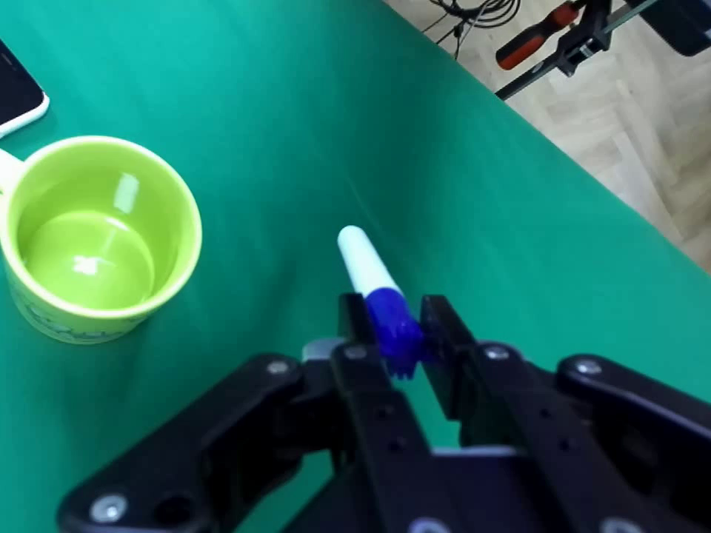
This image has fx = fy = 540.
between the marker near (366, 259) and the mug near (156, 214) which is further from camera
The mug is the farther one.

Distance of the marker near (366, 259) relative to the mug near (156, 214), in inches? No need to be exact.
Around 5 inches, point to point.

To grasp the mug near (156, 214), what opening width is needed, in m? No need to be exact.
The mug near (156, 214): about 0.08 metres.

